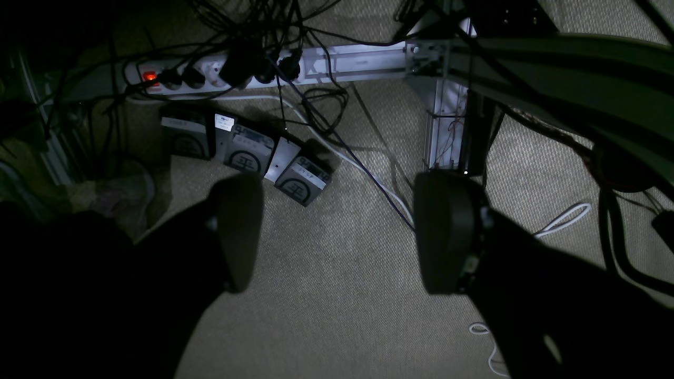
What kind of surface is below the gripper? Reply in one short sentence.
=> It is a plain greyish-beige floor that looks like carpet.
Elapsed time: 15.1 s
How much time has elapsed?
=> 15.1 s
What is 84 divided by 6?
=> 14
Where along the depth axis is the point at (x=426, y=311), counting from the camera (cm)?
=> It's 78.2 cm away.
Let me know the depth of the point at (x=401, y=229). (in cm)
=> 67.1 cm or so.
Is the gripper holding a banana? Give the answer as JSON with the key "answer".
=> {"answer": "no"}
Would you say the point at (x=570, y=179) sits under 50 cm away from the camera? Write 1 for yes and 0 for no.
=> 0
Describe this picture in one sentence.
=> Two dark gripper fingers reach over a dimly lit carpet-like floor, with a power strip full of plugs, tangled cables, metal rails and some dark boxes with pale labels beyond them.
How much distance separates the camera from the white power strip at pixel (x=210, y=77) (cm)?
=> Around 47.2 cm.
